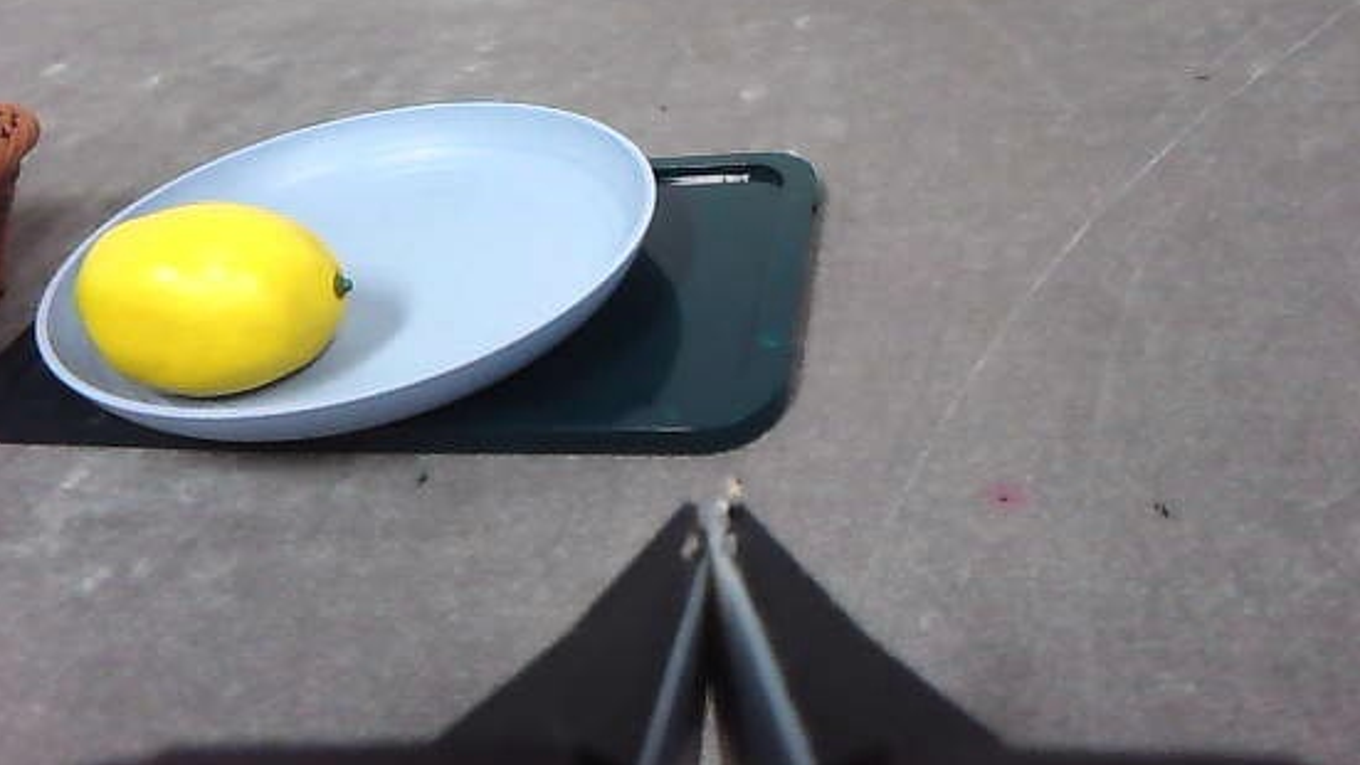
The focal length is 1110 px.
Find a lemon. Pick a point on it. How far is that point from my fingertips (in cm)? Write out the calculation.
Where the fingertips would meet: pixel (719, 584), depth ≈ 12.3 cm
Lemon: pixel (211, 299), depth ≈ 31.1 cm
Forward = object depth − fingertip depth = 31.1 − 12.3 = 18.8 cm
Right of the fingertips ≈ -14.0 cm
Down from the fingertips ≈ -3.5 cm
Total distance = √(forward² + right² + down²) = √(18.8² + (-14.0)² + (-3.5)²) = 23.7 cm
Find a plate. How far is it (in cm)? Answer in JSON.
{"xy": [497, 208], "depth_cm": 41.4}
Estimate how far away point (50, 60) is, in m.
0.64
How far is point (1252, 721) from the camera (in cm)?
22.7
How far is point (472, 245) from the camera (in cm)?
39.8
